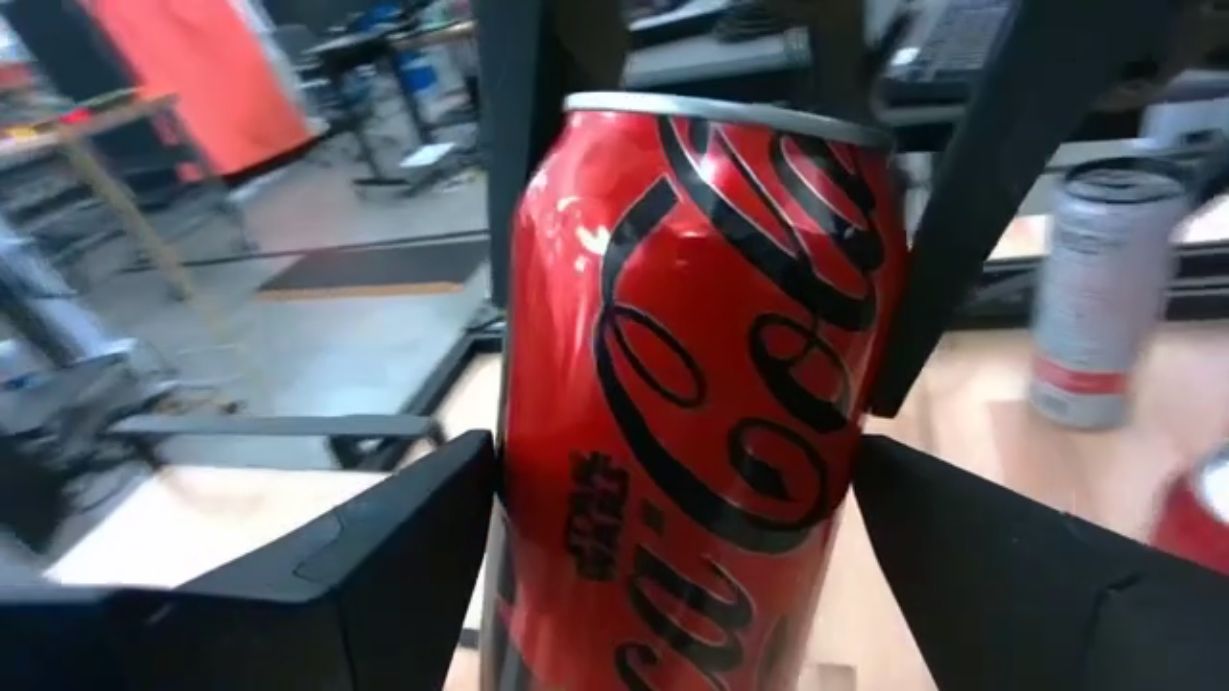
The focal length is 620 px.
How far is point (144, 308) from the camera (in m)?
3.418
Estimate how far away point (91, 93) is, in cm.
333.6
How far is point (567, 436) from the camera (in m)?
0.090
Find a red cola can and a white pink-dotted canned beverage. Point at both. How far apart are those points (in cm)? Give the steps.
Red cola can: at (711, 231), depth ≈ 8.0 cm
White pink-dotted canned beverage: at (1124, 198), depth ≈ 31.4 cm
Gap across the image ≈ 25.3 cm
Depth gap = 31.4 - 8.0 = 23.4 cm
Distance = √(gap across the image² + depth gap²) = √(25.3² + 23.4²) = 34.5 cm
